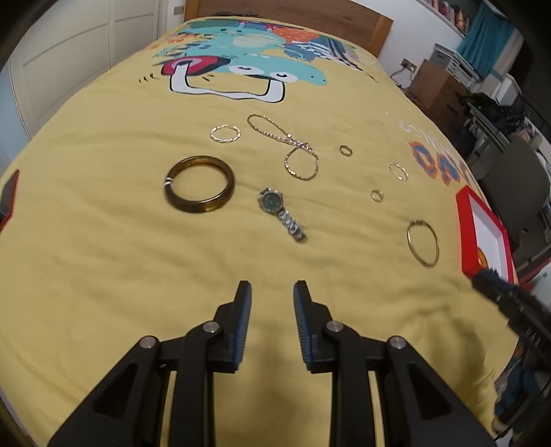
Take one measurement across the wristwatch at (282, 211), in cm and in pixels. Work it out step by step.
Physical size: about 5.5 cm
Opposite edges: (261, 191), (301, 228)
Size in pixels = sqrt((301 - 261)^2 + (228 - 191)^2) = 54 px
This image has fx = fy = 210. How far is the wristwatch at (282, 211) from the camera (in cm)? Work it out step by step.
Depth = focal length * physical size / size in pixels = 210 * 5.5 / 54 = 21.4 cm
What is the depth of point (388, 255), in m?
0.208
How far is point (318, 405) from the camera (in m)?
0.129
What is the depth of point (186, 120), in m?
0.258
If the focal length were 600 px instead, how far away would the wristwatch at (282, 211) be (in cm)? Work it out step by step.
Depth = focal length * physical size / size in pixels = 600 * 5.5 / 54 = 61.1 cm
